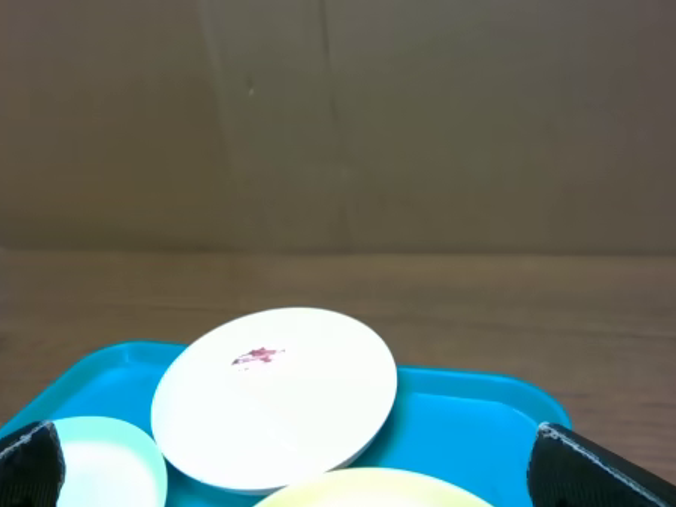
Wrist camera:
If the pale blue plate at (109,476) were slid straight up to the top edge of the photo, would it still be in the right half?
No
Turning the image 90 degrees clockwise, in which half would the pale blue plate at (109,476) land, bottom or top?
Top
